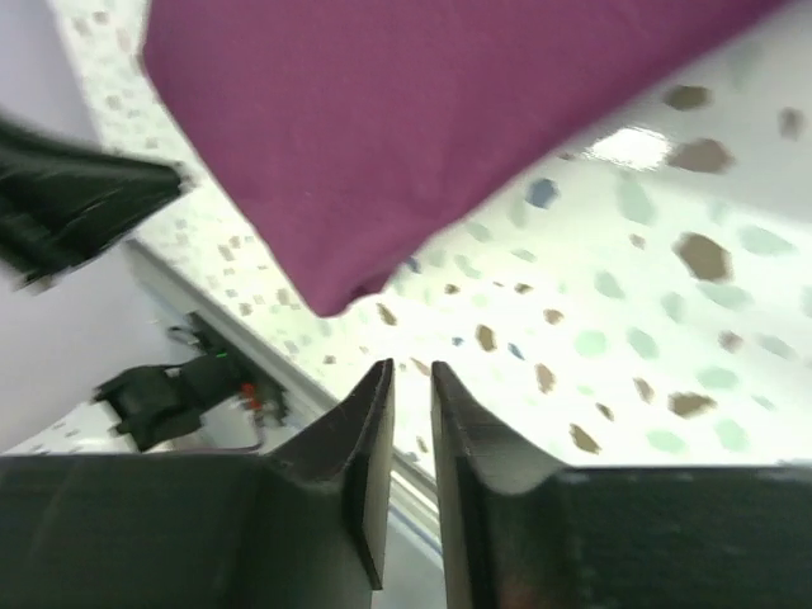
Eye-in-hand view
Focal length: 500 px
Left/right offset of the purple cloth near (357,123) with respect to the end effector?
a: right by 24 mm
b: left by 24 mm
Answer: b
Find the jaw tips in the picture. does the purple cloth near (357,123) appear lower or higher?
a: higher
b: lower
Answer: a
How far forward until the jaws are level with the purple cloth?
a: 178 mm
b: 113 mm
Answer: b
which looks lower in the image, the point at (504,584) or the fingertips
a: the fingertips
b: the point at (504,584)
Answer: b
